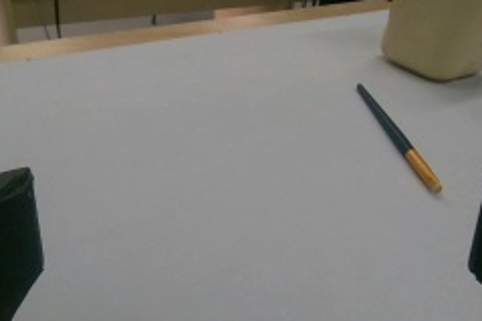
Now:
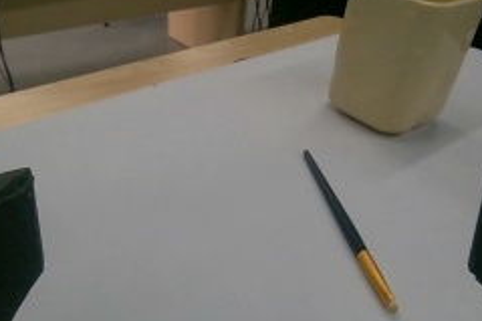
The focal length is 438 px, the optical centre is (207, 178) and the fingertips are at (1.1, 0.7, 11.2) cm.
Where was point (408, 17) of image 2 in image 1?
out of view
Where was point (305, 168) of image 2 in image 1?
[357, 96]
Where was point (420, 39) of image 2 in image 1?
out of view
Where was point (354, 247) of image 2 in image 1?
[402, 149]
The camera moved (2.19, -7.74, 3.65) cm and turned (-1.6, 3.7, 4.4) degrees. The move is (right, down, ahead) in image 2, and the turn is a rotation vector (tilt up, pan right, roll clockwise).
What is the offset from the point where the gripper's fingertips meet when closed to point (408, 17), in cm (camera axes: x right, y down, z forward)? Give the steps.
Match in image 1: out of view, so can't triangulate
Depth by eye ≈ 30.9 cm
Right of the camera ≈ 14.3 cm
Down from the camera ≈ -11.5 cm
From the fingertips = (right, down, depth) - fingertips = (14.3, -11.5, 30.9) - (1.1, 0.7, 11.2) = (13.2, -12.2, 19.7) cm
If I closed now, would that point be between the fingertips? no
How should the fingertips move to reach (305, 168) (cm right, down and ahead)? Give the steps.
Match in image 1: (357, 96)
Lens distortion: small
Without the rotation = (357, 96) rotated by (1.6, -3.7, -4.4) degrees = (320, 75)
Shift in y = 75 - 168 = -93 px
Pixels from centre = 75 - 178 = -103 px
Depth = (focal length * move down - pixels from centre * move ahead) / shift = (438 * (-7.74) - (-103) * 3.65) / (-93) = (-3390.12 - (-375.95)) / (-93) = -3014.17 / (-93) = 32.4 cm
Right of the camera = (x - centre x) * depth / focal length = (305 - 207) * 32.4 / 438 = 7.2 cm
Down from the camera = (y - centre y) * depth / focal length = (168 - 178) * 32.4 / 438 = -0.7 cm
From the fingertips = (right, down, depth) - fingertips = (7.2, -0.7, 32.4) - (1.1, 0.7, 11.2) = (6.1, -1.4, 21.2) cm
If I closed now, would that point be between the fingertips? no
